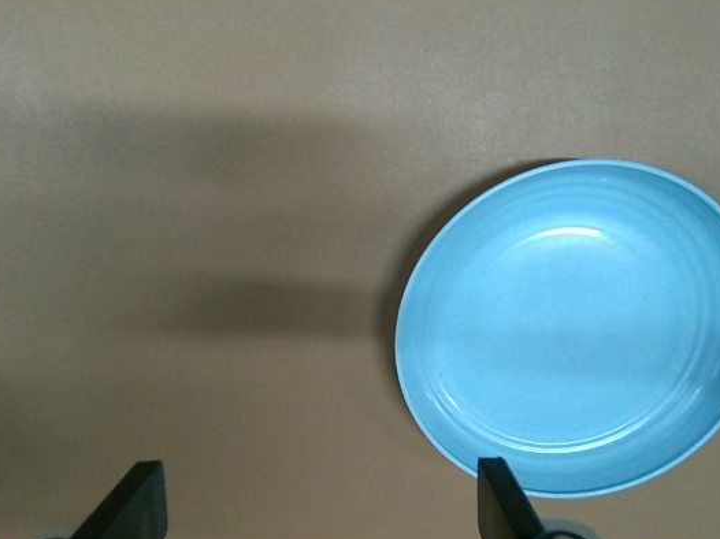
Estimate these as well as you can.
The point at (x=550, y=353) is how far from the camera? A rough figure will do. approx. 31cm
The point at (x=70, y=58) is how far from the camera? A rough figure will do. approx. 28cm
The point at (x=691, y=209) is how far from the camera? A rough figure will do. approx. 28cm
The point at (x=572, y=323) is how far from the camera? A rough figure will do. approx. 31cm
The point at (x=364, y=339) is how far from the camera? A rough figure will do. approx. 32cm
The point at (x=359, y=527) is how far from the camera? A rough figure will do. approx. 35cm
